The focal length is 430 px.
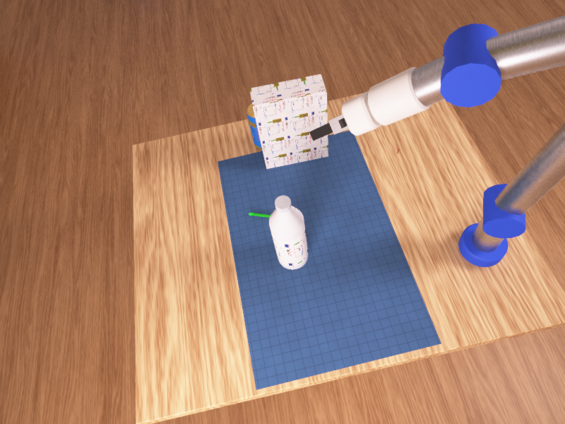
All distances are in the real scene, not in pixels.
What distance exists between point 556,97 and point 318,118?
1.664 metres

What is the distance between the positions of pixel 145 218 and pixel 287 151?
1.304ft

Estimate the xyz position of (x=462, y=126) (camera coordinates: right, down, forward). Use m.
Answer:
(0.474, -0.226, 1.124)

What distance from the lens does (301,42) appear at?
8.129ft

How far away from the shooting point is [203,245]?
1.015 metres

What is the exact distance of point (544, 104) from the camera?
204.0 centimetres

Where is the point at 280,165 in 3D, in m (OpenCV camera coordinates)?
(-0.005, -0.123, 1.112)

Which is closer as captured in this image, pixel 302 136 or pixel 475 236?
pixel 475 236

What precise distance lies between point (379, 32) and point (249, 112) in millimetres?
1739

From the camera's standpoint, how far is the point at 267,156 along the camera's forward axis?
1.075 meters

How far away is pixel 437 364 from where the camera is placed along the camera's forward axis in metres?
1.478

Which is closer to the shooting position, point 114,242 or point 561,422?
point 561,422

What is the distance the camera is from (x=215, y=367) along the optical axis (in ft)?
2.830

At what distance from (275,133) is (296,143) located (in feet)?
0.215

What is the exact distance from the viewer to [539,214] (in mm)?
1739

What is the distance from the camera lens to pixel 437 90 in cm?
57.2

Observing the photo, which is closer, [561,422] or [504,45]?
[504,45]
